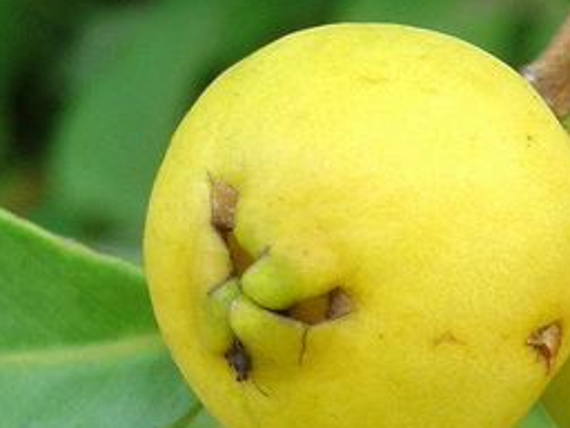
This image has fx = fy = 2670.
(1) How wide do my fingers need to spread to hold the brown calyx remnant located at x=243, y=264, in mm? Just the number.
Solution: 9
(2) How long is the brown calyx remnant located at x=243, y=264, in mm? Just the number.
Solution: 13
